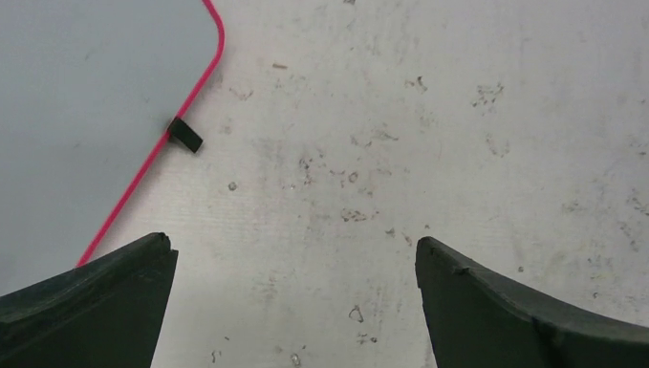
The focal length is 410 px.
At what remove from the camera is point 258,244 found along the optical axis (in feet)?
1.064

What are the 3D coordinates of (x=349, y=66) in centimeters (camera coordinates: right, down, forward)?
(2.1, -10.2, 36.6)

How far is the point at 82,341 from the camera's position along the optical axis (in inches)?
3.42

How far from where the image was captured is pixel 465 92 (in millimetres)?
385

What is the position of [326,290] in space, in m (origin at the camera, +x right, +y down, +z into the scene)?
(0.001, 0.085, 0.329)

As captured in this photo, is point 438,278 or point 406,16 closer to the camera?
point 438,278

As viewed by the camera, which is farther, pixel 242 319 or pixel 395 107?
pixel 395 107

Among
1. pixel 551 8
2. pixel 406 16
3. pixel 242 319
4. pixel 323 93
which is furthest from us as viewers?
pixel 551 8

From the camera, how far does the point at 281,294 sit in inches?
12.66

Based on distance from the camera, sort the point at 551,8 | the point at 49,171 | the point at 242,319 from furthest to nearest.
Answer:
the point at 551,8, the point at 242,319, the point at 49,171

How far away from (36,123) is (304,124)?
0.625 ft

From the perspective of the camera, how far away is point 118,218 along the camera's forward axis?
305mm

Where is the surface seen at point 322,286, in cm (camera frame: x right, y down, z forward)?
(-0.2, 8.2, 32.9)

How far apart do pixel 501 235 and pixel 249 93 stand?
250 mm

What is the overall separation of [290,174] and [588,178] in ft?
0.925

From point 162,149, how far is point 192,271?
0.098 m

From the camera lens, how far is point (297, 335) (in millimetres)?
319

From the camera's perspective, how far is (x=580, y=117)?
0.406 m

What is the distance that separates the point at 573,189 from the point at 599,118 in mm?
80

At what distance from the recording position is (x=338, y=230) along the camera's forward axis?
33.9 cm

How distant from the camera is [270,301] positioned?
319 mm

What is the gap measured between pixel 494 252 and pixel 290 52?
24.8 centimetres

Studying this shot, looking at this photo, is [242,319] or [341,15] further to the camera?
[341,15]
